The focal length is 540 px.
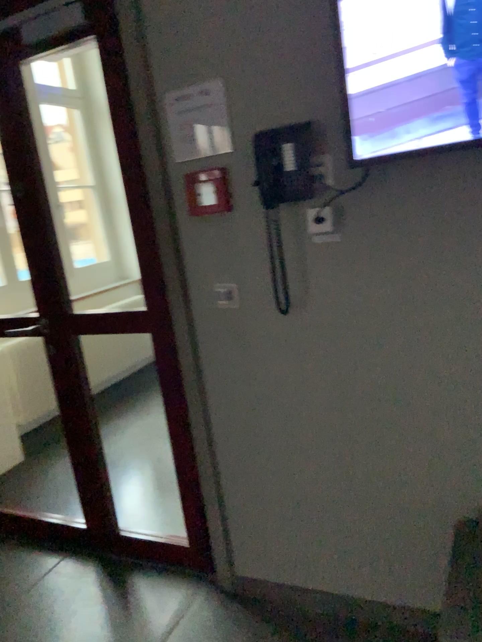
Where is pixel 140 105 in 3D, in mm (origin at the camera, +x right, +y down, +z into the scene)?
(-327, -688, 1765)

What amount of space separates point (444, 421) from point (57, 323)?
59.2 inches

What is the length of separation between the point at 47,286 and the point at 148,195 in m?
0.65

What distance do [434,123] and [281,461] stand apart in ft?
3.81

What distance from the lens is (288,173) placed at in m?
1.51

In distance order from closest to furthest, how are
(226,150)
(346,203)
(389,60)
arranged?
(389,60) → (346,203) → (226,150)

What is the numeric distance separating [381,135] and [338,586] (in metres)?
1.49

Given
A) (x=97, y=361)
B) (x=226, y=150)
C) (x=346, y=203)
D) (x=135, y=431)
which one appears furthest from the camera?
(x=97, y=361)

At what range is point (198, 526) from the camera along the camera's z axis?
211 centimetres

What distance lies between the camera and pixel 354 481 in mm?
1746

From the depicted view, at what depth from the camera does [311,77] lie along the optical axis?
4.88 feet

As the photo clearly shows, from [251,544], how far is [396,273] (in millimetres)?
1150

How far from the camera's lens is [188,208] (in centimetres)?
176

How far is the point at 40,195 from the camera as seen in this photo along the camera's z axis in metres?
2.14

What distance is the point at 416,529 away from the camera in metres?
1.69

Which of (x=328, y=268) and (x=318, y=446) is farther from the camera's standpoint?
(x=318, y=446)

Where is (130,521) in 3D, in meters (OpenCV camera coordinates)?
(-0.53, 1.01, 2.61)

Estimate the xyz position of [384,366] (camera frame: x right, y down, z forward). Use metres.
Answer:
(0.43, 0.16, 1.60)

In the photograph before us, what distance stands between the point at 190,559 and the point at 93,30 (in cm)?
200

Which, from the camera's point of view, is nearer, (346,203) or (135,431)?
(346,203)

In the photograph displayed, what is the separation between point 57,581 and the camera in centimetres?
224

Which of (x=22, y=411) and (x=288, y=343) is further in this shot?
(x=22, y=411)

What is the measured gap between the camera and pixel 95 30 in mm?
1694
